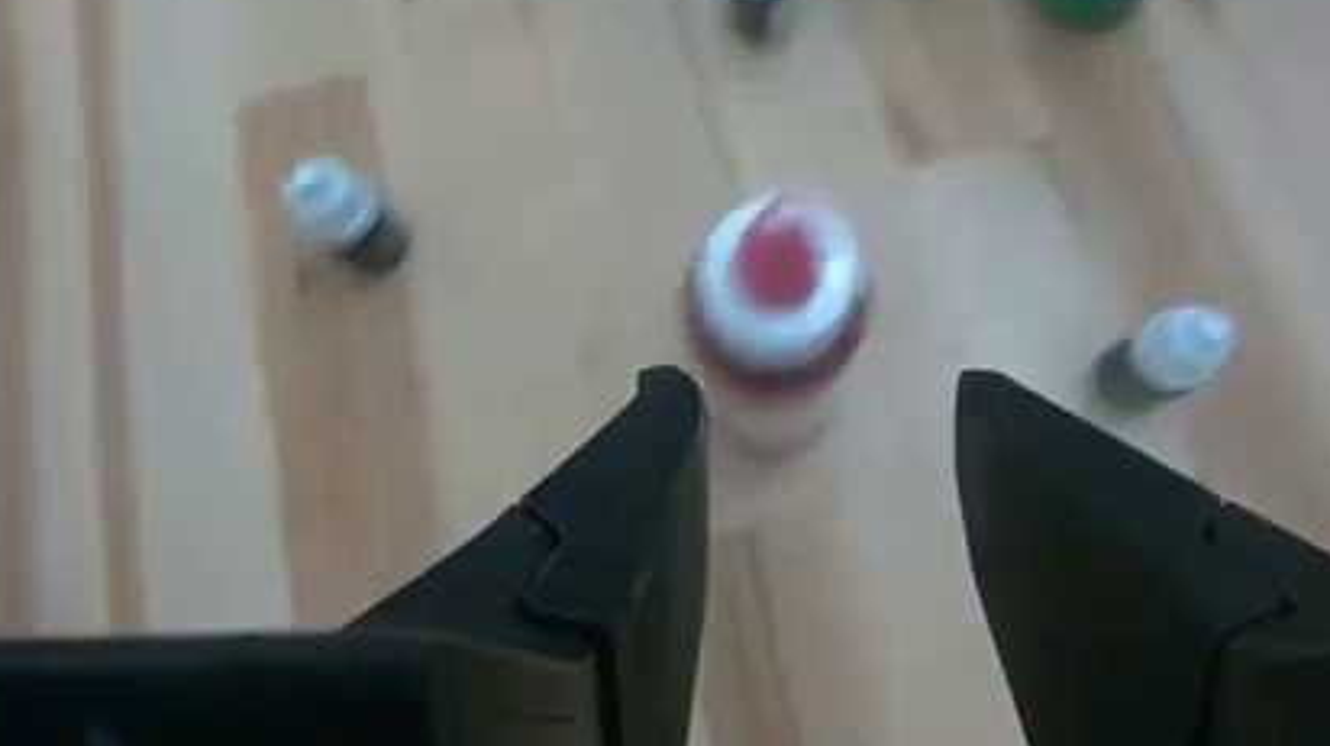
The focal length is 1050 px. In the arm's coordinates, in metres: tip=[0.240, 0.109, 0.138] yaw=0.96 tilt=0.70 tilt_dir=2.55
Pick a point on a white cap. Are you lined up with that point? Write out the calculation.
White cap: pixel (1186, 340)
Where the gripper would land, going straight down: (789, 520)
Gap right in the image ≈ 0.086 m
Gap up in the image ≈ 0.034 m
Image right, in the arm's axes = (cos(yaw), sin(yaw)) = (cos(0.96), sin(0.96)) = (0.574, 0.819)
Image up, in the arm's axes = (-sin(yaw), cos(yaw)) = (-0.819, 0.574)
Move = gap right × image right + gap up × image up = 0.086 × (0.574, 0.819) + 0.034 × (-0.819, 0.574) = (0.022, 0.090) m
Goal = tip + move = (0.240, 0.109) + (0.022, 0.090) = (0.262, 0.199) m
Distance to move = √(0.022² + 0.090²) = 0.093 m
Lined up (within 0.02 m)? 0.093 ≥ 0.02, so no
